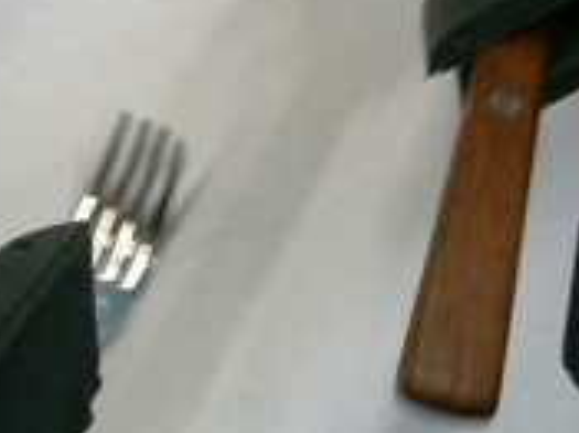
Prompt: The point at (74, 262) and the point at (319, 421): which of them is farther from the lens?
Response: The point at (319, 421).

Prompt: Give me the depth of the point at (229, 163). (in millimetres) Roughly is fine.
Response: 204 mm.

Prompt: Depth to the point at (210, 289), please. (in millimetres) Roughly is fine.
Response: 193 mm.

Prompt: The point at (521, 312) closer than 100 mm to the lens? (yes/no)
Response: No.

Prompt: Compute the depth of the point at (392, 107) in camera coordinates. (in millimetres) Roughly is fine.
Response: 217 mm.

